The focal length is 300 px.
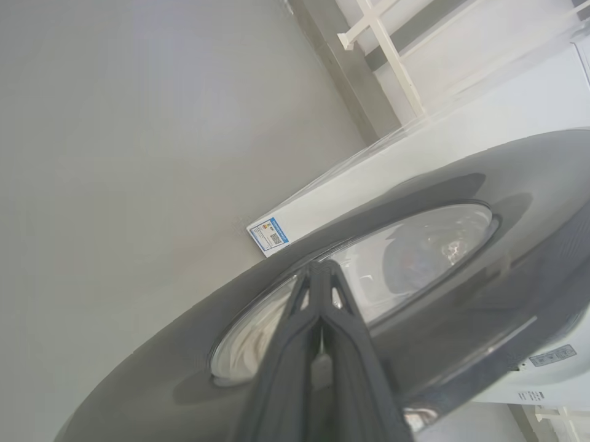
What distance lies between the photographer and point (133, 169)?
637 millimetres

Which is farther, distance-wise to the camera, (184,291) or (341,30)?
(341,30)

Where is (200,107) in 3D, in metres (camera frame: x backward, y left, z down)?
(-0.770, 0.233, -0.285)

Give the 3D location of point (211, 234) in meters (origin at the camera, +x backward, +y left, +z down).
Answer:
(-0.698, 0.183, 0.031)

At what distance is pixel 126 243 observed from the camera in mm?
591

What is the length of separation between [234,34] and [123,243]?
0.687 m

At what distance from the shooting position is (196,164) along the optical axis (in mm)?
724

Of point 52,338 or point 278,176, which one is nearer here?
point 52,338

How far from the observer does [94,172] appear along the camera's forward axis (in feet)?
1.953

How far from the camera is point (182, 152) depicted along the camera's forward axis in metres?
0.709

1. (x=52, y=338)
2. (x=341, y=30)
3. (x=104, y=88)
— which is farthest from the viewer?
(x=341, y=30)

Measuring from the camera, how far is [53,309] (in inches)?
19.76

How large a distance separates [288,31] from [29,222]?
3.168ft

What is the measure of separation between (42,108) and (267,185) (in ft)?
1.544

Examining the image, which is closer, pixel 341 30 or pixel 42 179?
pixel 42 179

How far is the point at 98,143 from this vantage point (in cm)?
61.4

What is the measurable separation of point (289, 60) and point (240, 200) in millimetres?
577

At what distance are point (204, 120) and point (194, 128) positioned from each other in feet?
0.134

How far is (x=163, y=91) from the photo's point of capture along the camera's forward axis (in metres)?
0.724

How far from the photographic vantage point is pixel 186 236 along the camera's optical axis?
662 mm

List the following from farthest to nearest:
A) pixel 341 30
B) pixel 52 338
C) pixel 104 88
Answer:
1. pixel 341 30
2. pixel 104 88
3. pixel 52 338

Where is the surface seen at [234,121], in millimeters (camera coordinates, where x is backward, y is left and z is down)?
(-818, 159, -265)

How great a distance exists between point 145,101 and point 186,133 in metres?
0.104
